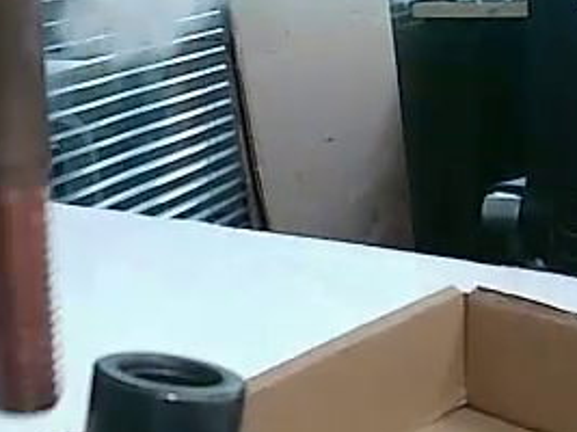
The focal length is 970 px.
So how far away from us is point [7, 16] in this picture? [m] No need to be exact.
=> Estimated at 0.09 m.
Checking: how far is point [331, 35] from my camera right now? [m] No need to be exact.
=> 1.26 m from the camera.
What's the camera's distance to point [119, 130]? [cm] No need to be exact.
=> Point [119, 130] sits about 101 cm away.
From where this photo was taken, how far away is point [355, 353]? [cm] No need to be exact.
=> It's about 28 cm away.
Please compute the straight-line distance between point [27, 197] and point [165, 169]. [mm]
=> roughly 958 mm
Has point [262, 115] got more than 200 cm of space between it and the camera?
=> no
